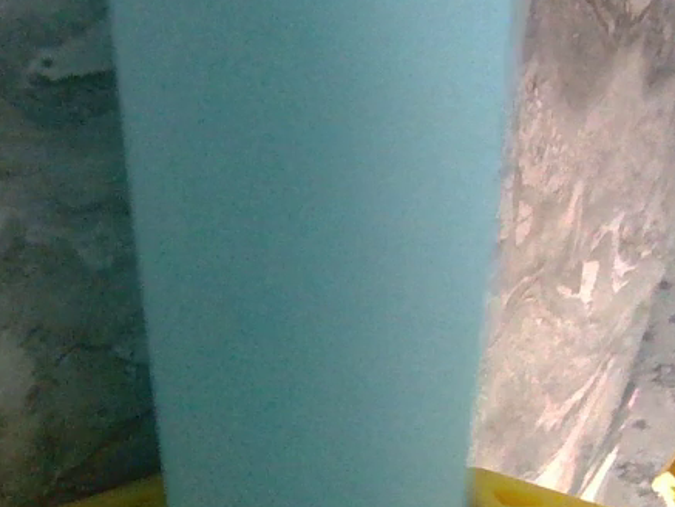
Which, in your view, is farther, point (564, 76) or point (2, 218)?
point (564, 76)

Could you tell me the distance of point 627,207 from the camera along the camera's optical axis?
0.967 feet

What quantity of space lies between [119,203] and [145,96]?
0.026 meters

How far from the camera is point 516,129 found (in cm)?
15.9

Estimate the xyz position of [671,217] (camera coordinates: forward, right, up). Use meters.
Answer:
(0.413, 0.222, 0.024)

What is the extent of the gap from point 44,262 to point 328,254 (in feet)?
0.114

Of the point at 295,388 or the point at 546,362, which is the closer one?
the point at 295,388

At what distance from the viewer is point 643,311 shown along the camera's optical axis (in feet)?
1.488

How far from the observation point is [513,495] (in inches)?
3.15

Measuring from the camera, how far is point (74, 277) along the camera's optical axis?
68 millimetres

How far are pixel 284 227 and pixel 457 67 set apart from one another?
1.9cm

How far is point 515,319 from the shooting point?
0.681 ft

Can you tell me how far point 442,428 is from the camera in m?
0.061

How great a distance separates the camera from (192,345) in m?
0.053

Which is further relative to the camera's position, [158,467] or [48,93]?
[158,467]

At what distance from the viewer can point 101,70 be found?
64 millimetres

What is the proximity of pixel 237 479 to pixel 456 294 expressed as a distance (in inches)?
1.06

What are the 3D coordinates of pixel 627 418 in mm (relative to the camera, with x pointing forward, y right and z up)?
(602, 286, -163)

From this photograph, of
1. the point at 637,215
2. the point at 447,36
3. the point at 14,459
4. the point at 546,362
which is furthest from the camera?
the point at 637,215

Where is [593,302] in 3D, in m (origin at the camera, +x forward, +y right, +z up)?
(0.302, 0.126, -0.024)

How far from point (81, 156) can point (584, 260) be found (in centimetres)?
23.7

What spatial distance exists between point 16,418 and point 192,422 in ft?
0.088

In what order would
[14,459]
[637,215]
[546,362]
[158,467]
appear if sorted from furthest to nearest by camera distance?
[637,215] → [546,362] → [158,467] → [14,459]
